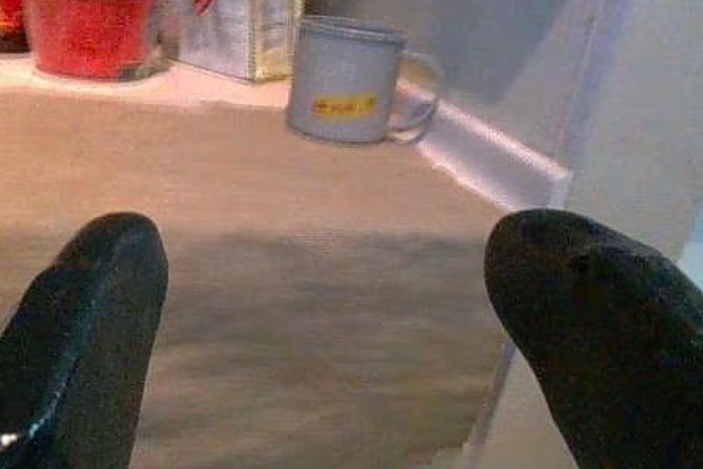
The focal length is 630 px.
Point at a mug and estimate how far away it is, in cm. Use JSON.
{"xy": [346, 70], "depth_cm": 44.4}
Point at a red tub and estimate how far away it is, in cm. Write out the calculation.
Position in the image: (90, 27)
Opposite edges: (28, 19), (154, 35)
Size in the image = √((154 − 28)² + (35 − 19)²) = 127 px
True size ≈ 10.8 cm
Depth = focal length × true size / size in the image = 630 × 10.8 / 127 = 53.6 cm
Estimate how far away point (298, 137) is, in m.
0.466
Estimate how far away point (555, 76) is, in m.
0.365
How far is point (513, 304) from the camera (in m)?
0.098
